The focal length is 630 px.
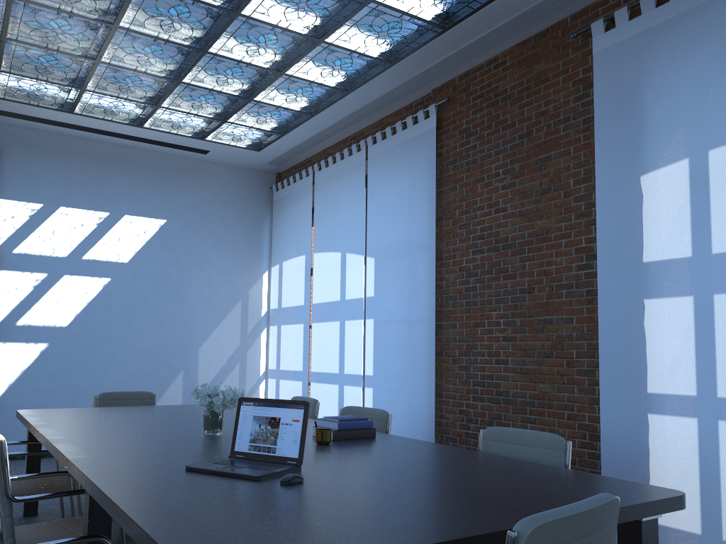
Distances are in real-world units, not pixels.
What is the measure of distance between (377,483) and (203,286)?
6862 mm

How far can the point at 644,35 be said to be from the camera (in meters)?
4.33

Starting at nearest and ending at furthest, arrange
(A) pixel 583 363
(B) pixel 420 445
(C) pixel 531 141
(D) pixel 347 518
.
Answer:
(D) pixel 347 518 < (B) pixel 420 445 < (A) pixel 583 363 < (C) pixel 531 141

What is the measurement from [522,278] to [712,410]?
1.84m

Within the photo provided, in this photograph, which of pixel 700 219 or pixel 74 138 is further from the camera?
pixel 74 138

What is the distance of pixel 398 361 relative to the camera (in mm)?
6471

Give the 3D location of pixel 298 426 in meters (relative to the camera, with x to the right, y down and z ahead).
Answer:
(-0.27, 0.55, 2.65)

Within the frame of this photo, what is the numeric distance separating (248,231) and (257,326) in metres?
1.41

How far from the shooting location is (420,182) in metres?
6.36

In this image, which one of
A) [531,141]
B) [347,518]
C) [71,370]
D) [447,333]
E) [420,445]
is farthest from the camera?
[71,370]

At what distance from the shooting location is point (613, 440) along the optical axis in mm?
4337

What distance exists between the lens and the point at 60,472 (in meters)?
3.38

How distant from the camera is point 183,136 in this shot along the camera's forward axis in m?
7.93

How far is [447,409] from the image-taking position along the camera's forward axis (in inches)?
233

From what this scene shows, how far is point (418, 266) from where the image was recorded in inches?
248

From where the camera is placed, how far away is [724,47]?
12.7ft

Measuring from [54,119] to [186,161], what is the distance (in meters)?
1.80

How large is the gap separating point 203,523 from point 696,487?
3287mm

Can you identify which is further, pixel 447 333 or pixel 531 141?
pixel 447 333

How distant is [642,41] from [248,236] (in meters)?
6.11

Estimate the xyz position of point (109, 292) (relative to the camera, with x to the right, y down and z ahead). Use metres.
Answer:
(-3.26, -0.06, 8.08)

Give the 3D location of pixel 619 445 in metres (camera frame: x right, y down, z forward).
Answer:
(1.75, 1.01, 4.30)

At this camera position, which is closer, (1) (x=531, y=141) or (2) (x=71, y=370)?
(1) (x=531, y=141)
